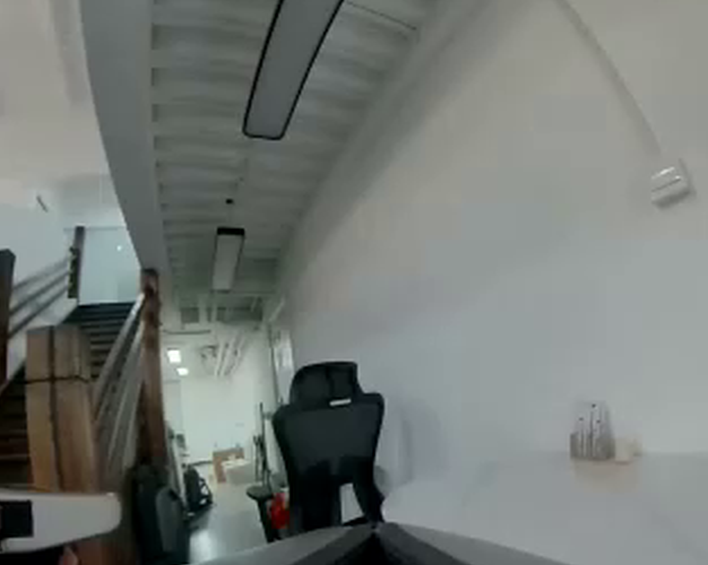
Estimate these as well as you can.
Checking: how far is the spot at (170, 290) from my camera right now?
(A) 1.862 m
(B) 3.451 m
(B) 3.451 m
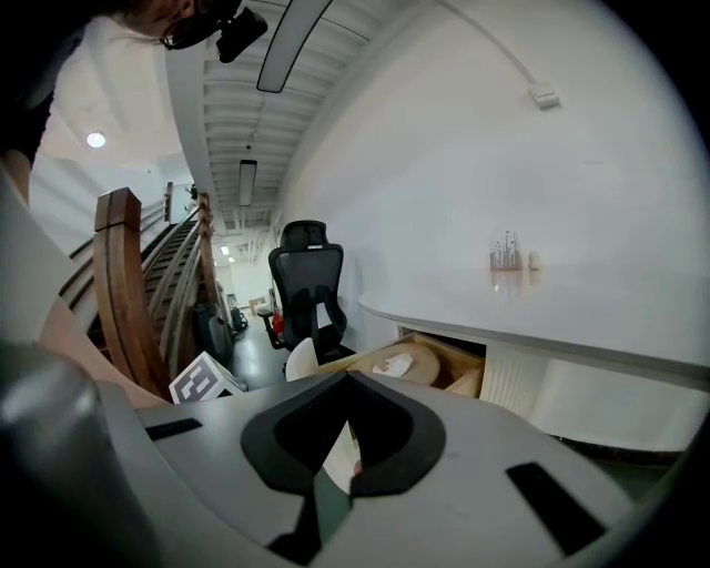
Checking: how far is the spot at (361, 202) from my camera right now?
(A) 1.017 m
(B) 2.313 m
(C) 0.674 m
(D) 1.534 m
(A) 1.017 m
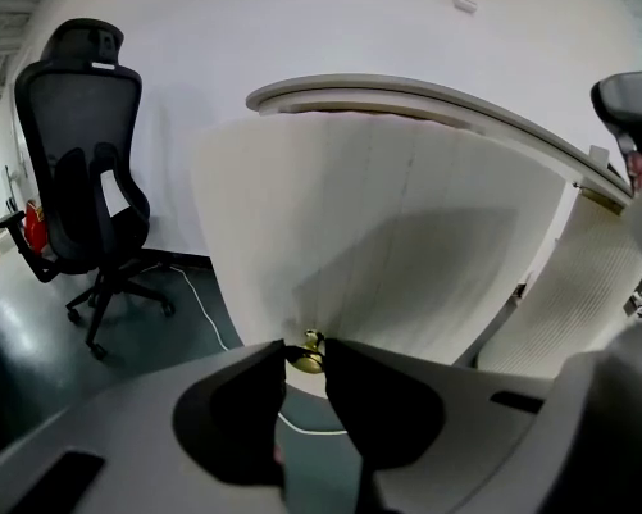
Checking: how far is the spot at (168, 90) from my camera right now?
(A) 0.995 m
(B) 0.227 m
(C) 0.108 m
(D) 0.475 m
(D) 0.475 m
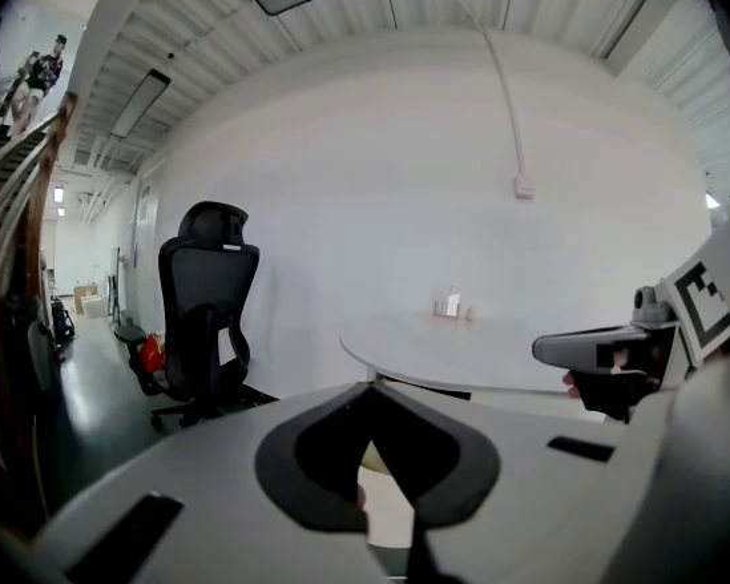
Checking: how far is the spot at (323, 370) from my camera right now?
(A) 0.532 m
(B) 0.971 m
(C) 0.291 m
(B) 0.971 m
